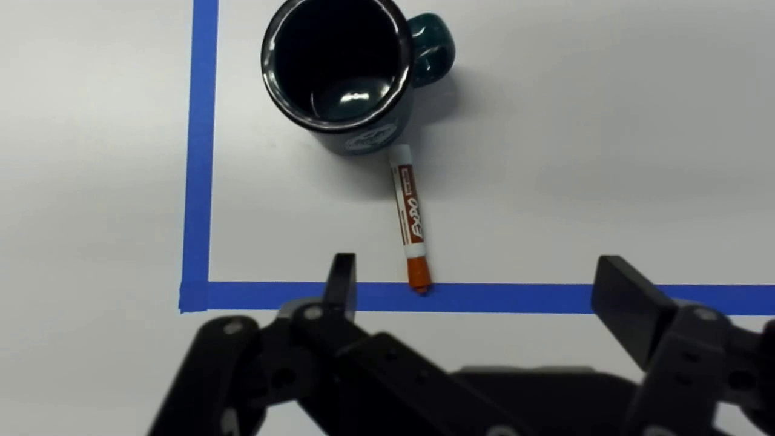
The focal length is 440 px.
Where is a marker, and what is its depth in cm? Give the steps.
Pixel: (399, 153)
Edges: (398, 144), (421, 293)
Size in pixels = √((421 - 398)² + (293 - 144)²) = 151 px
Physical size ≈ 12.6 cm
Depth = focal length · physical size / size in pixels = 440 · 12.6 / 151 = 36.7 cm
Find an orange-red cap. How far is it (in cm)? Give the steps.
Pixel: (415, 264)
Edges: (415, 257), (422, 293)
Size in pixels = √((422 - 415)² + (293 - 257)²) = 37 px
Physical size ≈ 3.0 cm
Depth = focal length · physical size / size in pixels = 440 · 3.0 / 37 = 35.7 cm
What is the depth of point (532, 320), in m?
0.36
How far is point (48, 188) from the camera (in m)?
0.41
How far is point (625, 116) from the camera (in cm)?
36.5
